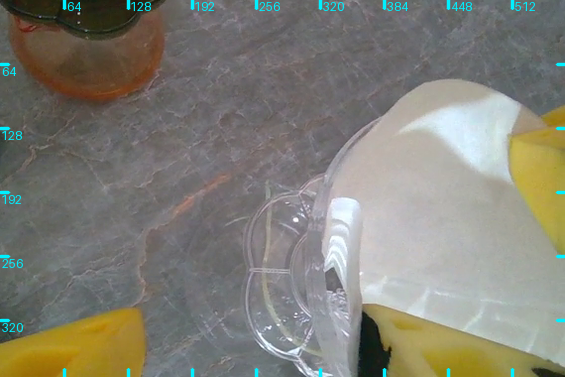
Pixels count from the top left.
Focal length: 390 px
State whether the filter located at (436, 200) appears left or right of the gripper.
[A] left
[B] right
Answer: B
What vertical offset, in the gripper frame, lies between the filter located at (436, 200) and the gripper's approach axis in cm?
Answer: Up by 0.6 cm
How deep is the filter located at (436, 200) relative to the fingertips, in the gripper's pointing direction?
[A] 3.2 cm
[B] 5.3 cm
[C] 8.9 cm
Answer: B
